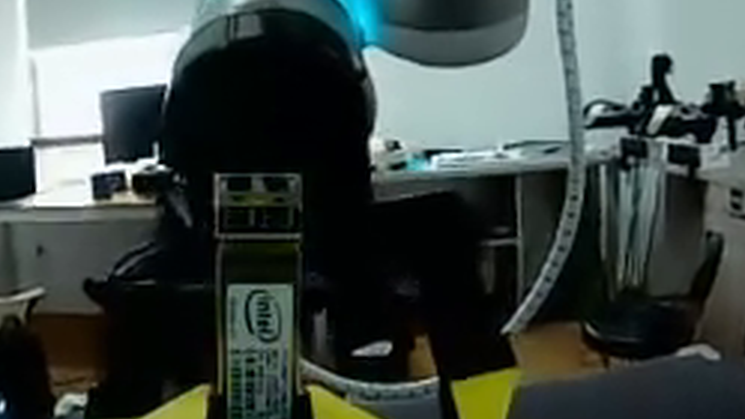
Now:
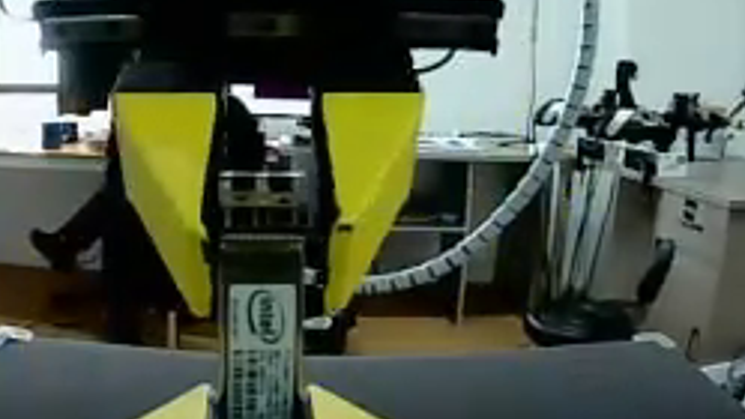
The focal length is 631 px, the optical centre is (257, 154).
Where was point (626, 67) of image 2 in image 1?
[661, 61]
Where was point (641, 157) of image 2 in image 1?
[684, 151]
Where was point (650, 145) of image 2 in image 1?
[692, 138]
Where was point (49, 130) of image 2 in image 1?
[98, 181]
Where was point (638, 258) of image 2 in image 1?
[691, 253]
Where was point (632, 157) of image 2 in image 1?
[675, 152]
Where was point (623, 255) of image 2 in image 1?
[676, 250]
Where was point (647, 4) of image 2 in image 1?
out of view
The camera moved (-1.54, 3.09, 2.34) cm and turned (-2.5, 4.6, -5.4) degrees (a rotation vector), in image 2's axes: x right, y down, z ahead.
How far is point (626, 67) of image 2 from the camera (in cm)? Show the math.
Match in image 1: (661, 61)
Lens distortion: too large to triangulate
Depth ≈ 192.8 cm
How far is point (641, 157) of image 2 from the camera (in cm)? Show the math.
Match in image 1: (684, 151)
Lens distortion: too large to triangulate
Depth ≈ 184.5 cm
